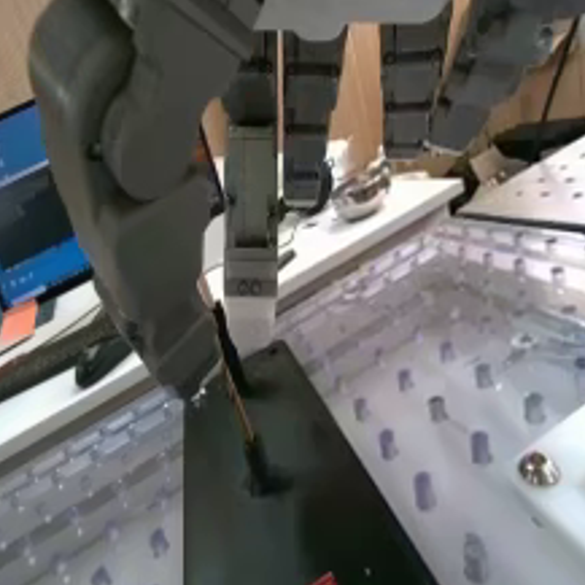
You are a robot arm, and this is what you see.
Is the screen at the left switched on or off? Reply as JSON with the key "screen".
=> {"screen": "on"}
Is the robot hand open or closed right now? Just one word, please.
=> Closed
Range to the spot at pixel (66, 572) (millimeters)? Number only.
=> 167
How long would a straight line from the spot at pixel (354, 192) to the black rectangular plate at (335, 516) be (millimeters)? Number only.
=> 618
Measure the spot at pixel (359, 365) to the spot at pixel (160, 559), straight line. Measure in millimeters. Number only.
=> 118
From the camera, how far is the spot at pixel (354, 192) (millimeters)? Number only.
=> 698
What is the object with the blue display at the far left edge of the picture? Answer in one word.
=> Monitor
